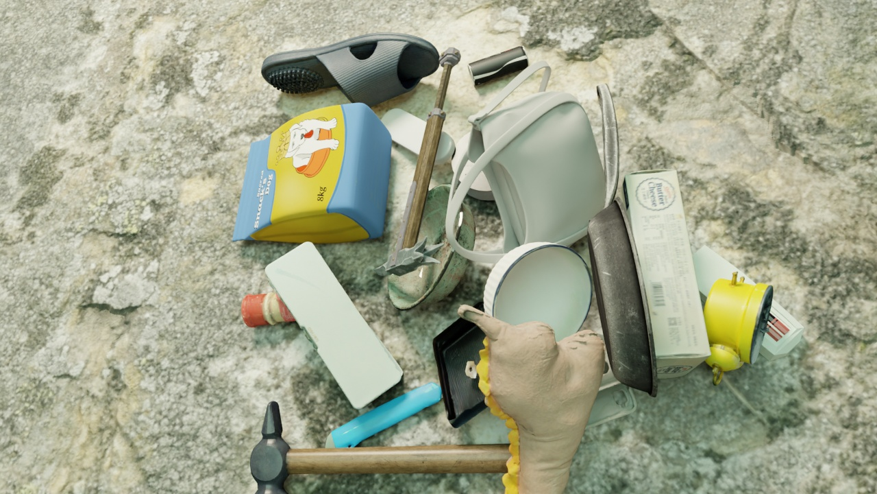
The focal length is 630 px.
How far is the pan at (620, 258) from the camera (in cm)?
63.5
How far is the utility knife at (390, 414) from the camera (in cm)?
72.1
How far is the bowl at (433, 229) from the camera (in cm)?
73.9
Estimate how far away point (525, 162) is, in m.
0.65
